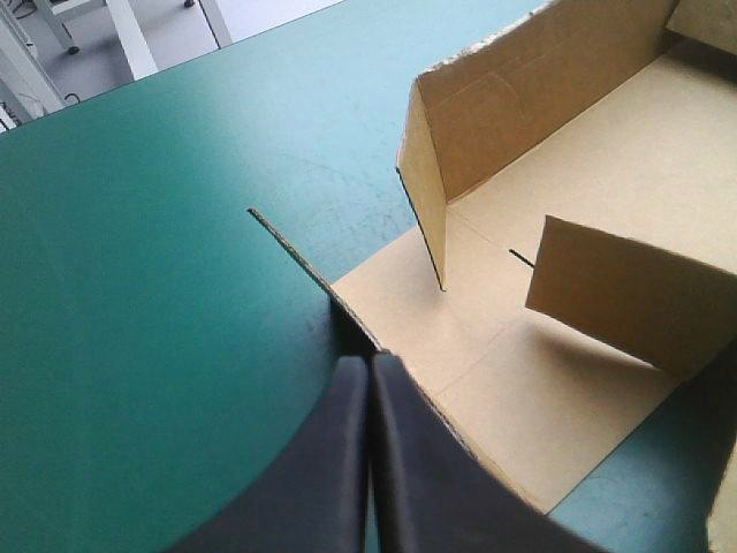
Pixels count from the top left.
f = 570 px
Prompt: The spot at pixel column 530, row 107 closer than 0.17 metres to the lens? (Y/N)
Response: N.

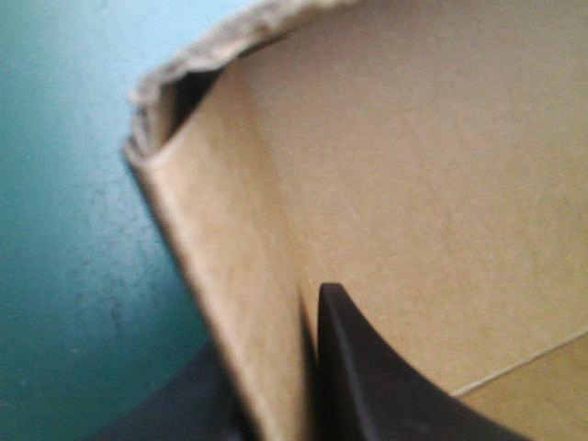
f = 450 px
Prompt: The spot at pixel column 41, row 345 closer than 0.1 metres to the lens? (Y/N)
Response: N.

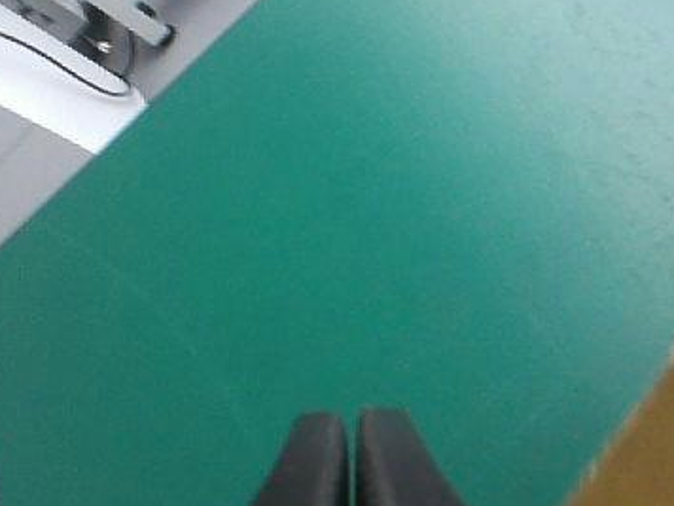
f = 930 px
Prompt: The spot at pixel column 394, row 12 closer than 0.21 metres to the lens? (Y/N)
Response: N.

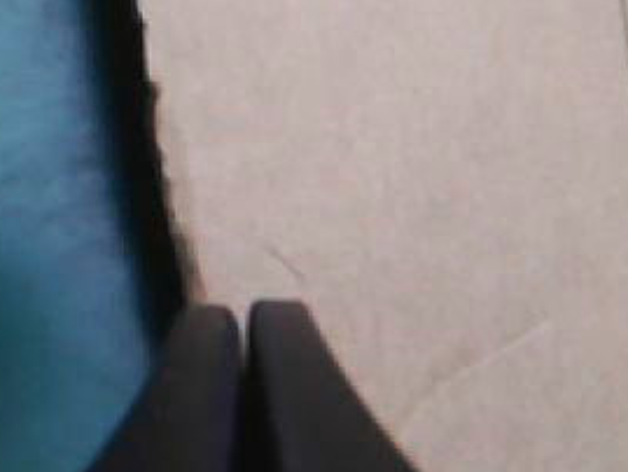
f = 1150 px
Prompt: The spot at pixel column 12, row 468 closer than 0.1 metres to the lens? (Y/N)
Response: N.

